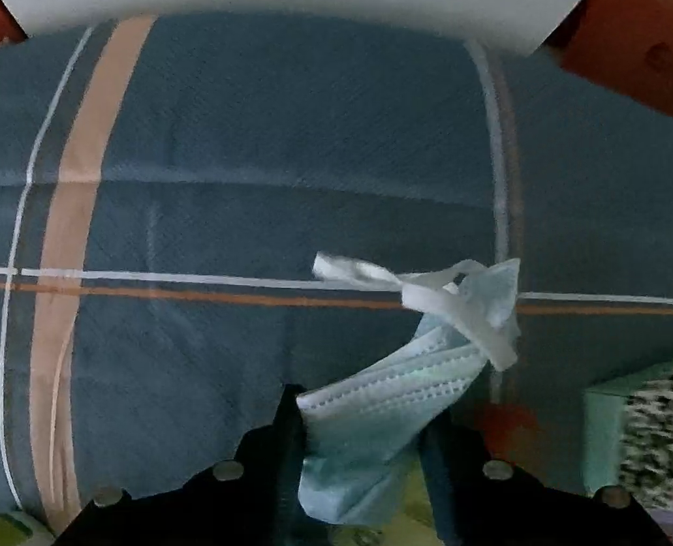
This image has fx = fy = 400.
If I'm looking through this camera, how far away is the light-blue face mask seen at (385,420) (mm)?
99 mm.
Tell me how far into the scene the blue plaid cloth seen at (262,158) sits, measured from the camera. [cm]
18 cm.
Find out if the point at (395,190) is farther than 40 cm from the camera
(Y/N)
N.
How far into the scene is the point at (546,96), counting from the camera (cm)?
21 cm.
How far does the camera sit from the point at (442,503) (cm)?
7 cm.
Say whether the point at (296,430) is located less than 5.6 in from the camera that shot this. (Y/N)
Y.
